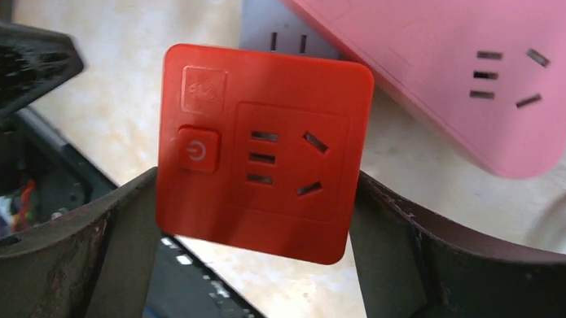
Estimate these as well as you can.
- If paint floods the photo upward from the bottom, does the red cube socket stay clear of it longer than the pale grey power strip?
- No
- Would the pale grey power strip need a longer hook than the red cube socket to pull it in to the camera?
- Yes
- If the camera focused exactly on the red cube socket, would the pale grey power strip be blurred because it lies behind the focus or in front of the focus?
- Behind the focus
